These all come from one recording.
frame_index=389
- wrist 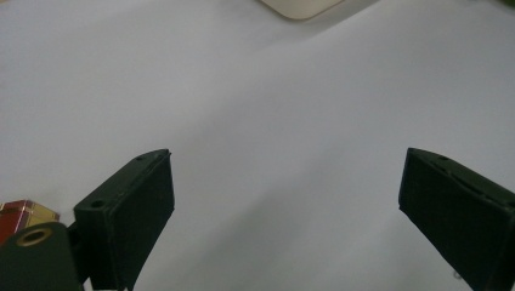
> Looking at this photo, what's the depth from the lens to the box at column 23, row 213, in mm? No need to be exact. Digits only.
126
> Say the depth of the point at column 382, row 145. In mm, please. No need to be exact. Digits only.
163
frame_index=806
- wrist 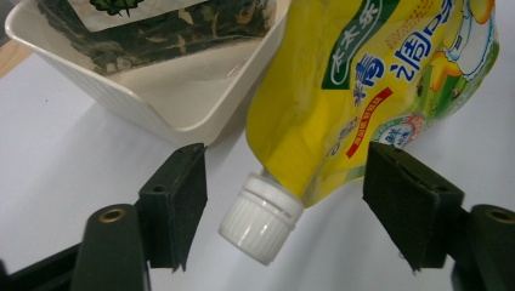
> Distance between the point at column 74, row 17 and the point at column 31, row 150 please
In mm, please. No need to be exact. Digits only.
136
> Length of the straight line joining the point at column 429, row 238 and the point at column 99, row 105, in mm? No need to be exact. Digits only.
274
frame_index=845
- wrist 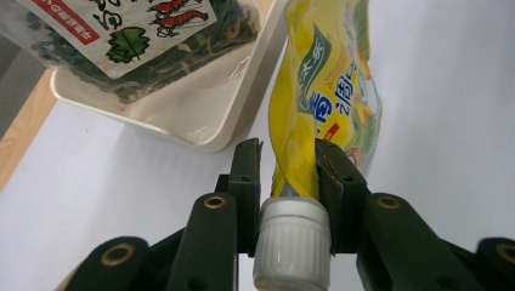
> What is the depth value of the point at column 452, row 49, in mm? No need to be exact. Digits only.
262
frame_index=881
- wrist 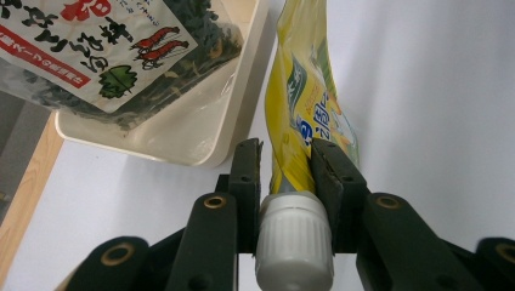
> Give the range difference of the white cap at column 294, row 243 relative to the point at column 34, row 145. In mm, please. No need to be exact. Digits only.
-1108
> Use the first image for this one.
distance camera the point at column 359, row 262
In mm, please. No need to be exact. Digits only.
128
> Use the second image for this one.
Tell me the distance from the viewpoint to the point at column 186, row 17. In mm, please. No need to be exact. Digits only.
189
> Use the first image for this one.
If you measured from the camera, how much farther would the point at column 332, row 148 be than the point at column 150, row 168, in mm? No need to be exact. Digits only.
81
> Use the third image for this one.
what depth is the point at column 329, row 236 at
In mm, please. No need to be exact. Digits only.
78
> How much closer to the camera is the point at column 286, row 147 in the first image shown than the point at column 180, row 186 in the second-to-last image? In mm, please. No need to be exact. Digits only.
103
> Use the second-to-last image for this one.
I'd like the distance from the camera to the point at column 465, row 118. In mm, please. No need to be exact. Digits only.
242
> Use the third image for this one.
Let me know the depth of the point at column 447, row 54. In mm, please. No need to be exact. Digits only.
262
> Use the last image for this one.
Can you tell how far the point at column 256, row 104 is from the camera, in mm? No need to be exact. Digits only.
290
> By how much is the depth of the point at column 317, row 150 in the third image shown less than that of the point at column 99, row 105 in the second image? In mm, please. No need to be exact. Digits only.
153
